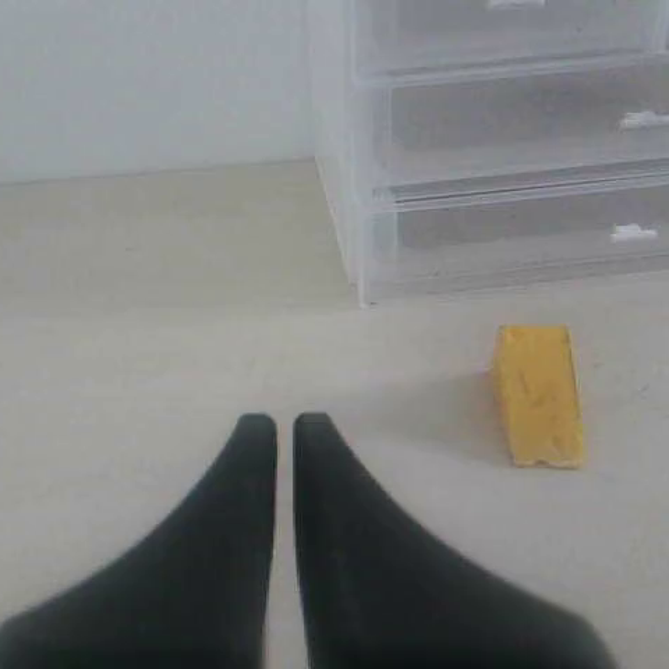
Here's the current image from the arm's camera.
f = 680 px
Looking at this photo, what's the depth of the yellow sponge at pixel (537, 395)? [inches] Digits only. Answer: 14
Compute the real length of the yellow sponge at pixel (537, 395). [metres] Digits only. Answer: 0.07
